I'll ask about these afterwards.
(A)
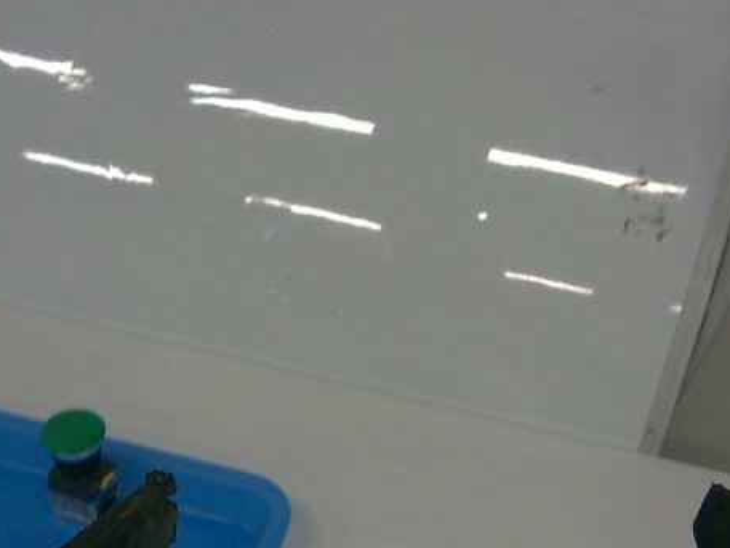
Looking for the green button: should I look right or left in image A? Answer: left
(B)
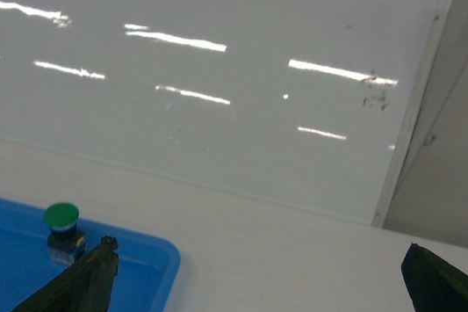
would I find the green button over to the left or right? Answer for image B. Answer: left
